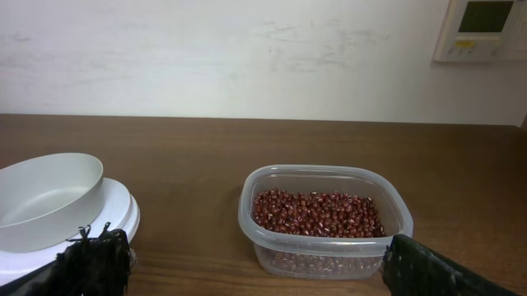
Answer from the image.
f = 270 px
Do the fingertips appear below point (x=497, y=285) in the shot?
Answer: no
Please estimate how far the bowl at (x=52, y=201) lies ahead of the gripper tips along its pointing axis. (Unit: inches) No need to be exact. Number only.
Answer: 7
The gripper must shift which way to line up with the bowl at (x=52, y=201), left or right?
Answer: left
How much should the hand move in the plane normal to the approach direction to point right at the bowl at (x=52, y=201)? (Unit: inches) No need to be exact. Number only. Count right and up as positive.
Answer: [-10, -5]
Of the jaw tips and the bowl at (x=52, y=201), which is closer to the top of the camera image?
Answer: the bowl at (x=52, y=201)
